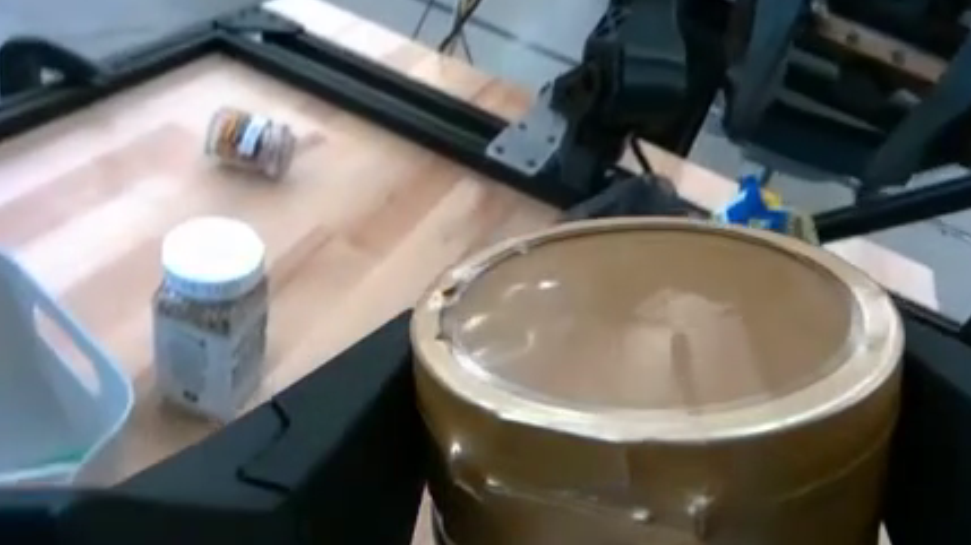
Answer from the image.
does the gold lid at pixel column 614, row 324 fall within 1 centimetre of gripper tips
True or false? False
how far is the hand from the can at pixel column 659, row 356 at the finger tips 2.8 centimetres
